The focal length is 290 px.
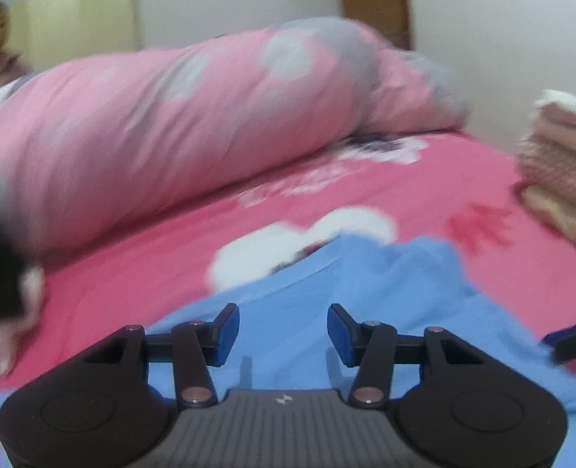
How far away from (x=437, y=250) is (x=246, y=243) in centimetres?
18.7

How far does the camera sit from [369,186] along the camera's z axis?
387 millimetres

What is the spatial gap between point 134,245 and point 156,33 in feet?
6.88

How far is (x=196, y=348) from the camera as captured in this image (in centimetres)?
8.0

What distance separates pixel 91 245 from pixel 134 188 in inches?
3.91

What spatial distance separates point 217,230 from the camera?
32.2cm

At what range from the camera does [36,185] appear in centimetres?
22.9

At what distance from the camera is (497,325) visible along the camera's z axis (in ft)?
0.57

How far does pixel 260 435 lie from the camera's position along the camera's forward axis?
0.05 metres

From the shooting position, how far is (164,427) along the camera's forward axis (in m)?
0.05

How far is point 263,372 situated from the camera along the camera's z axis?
0.18 meters

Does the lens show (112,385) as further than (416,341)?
No

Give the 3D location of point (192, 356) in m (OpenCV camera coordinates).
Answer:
(-0.027, 0.035, 0.075)

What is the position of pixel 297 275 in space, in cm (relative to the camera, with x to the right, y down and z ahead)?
(0.9, 3.6, 25.1)

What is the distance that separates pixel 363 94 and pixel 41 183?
1.714 feet

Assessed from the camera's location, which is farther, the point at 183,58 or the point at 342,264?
the point at 183,58

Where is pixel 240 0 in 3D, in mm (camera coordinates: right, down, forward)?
(-345, -1775, 1646)

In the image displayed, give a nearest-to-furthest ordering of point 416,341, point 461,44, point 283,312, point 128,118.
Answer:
point 416,341 < point 283,312 < point 128,118 < point 461,44

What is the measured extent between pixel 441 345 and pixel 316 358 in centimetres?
11.6

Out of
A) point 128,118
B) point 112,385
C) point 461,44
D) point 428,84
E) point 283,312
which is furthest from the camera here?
point 461,44

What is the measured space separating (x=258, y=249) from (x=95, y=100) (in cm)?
26.2

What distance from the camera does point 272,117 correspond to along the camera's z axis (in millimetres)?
370

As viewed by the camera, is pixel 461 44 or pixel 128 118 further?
pixel 461 44
